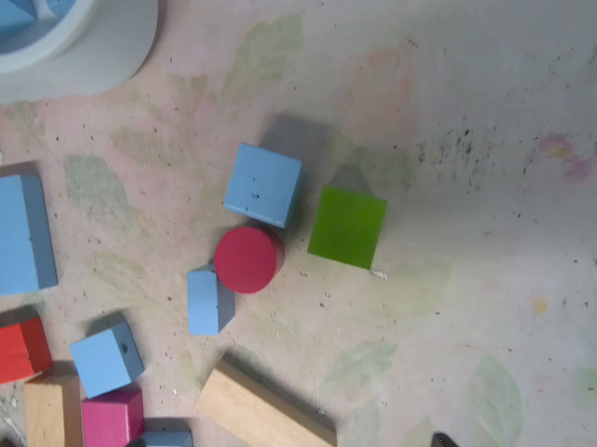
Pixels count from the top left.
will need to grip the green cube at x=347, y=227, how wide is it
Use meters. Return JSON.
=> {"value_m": 0.028}
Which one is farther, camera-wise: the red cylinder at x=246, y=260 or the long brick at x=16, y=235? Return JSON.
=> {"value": "long brick"}
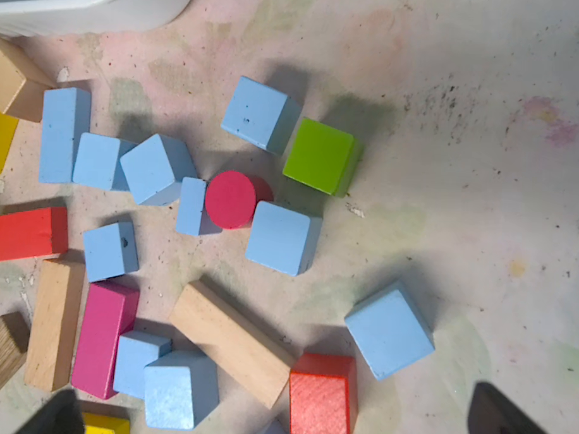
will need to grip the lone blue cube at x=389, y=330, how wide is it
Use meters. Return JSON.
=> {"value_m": 0.030}
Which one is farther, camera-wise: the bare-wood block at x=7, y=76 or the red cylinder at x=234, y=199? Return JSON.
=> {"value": "bare-wood block"}
